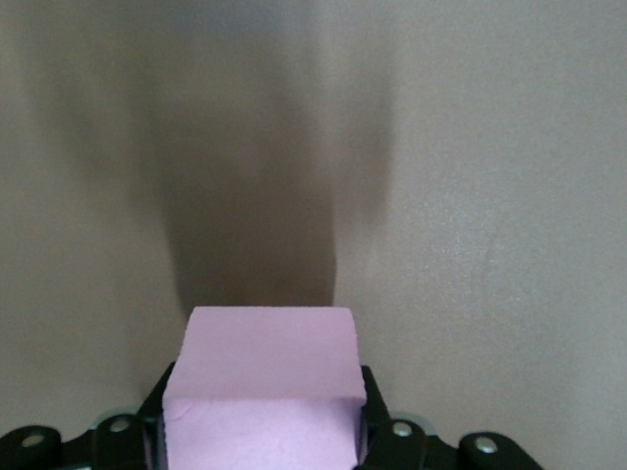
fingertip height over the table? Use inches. 1.9 inches
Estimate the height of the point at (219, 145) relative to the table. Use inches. 0.0 inches
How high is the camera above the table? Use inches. 7.0 inches
